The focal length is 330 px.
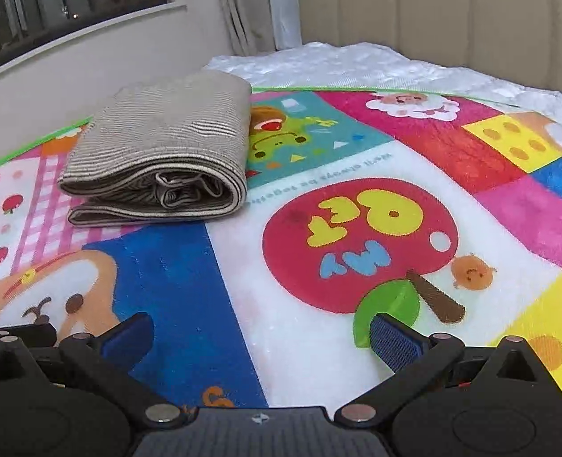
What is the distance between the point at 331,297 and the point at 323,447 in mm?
127

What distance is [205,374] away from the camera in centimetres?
14.7

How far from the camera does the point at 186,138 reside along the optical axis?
22.4 cm

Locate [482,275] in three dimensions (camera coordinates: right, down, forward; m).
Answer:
(0.117, 0.026, 0.167)

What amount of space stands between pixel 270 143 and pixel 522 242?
0.804 feet

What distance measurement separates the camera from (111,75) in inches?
50.13

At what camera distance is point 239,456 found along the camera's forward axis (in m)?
0.04

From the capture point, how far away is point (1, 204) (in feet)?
0.90

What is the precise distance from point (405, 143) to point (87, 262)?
29.6 centimetres

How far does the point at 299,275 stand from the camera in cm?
18.5

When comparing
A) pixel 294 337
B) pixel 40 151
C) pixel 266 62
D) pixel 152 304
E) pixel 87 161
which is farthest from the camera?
pixel 266 62

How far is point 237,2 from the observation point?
54.15 inches

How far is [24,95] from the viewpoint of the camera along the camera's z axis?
1.05 m

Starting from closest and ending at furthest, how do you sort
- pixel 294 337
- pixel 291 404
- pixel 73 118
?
pixel 291 404 → pixel 294 337 → pixel 73 118

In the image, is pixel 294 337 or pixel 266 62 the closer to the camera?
pixel 294 337

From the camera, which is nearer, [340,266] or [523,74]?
[340,266]

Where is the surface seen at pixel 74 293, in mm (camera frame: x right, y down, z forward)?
(-145, 45, 200)

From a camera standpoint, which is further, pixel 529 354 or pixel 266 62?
pixel 266 62

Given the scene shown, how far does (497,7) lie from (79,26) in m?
1.57

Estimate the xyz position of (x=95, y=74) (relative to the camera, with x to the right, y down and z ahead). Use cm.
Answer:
(-82.6, -71.0, 122.2)

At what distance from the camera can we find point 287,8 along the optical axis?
136.3 cm

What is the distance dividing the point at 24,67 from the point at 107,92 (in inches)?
17.26

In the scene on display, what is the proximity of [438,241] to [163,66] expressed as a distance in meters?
1.59
